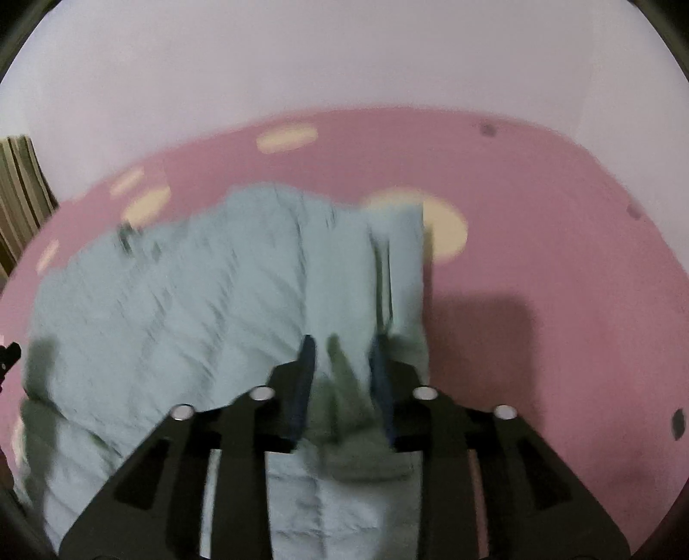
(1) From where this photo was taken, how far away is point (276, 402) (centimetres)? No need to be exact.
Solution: 8 centimeters
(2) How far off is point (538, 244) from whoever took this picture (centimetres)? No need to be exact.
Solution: 22 centimeters
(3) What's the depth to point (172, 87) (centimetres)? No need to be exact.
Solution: 40 centimeters
